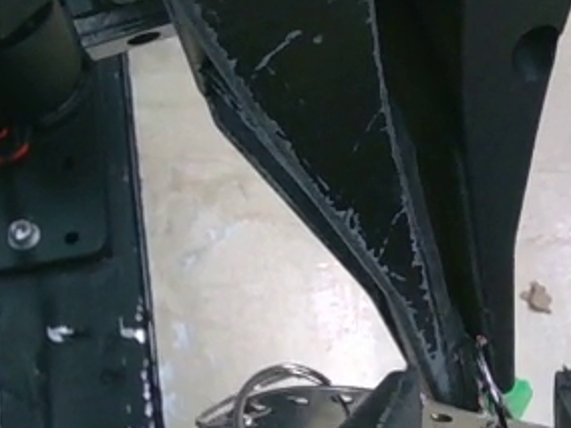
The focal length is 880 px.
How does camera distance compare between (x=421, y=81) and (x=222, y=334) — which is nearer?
(x=421, y=81)

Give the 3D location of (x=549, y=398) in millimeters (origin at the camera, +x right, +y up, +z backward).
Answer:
(119, -84, -380)

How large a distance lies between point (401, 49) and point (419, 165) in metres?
0.020

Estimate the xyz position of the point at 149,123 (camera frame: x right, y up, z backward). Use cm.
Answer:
(-6.4, 4.6, -46.7)

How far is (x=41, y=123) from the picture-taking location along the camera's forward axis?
0.451m

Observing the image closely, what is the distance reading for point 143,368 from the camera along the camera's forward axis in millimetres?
404

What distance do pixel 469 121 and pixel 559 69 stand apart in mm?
377

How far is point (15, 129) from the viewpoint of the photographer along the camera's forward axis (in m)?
0.450

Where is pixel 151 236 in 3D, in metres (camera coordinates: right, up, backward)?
(-0.059, -0.010, -0.437)

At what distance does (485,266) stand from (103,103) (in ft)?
1.160

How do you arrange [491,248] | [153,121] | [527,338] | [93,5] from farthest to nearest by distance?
[153,121] → [527,338] → [93,5] → [491,248]

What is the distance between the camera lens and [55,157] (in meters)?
0.450

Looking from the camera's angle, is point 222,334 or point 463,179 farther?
point 222,334

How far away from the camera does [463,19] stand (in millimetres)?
106

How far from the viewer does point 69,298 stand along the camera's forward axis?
42.1cm

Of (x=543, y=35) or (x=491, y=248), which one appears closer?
(x=543, y=35)

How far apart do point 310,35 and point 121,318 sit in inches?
13.03

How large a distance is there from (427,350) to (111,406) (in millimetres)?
270

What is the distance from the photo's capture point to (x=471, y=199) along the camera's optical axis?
0.429 feet

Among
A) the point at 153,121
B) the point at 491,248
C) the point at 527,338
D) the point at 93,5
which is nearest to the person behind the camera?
the point at 491,248

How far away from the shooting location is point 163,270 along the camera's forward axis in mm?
428

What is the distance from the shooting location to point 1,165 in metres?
0.449

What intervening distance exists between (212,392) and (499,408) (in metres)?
0.249
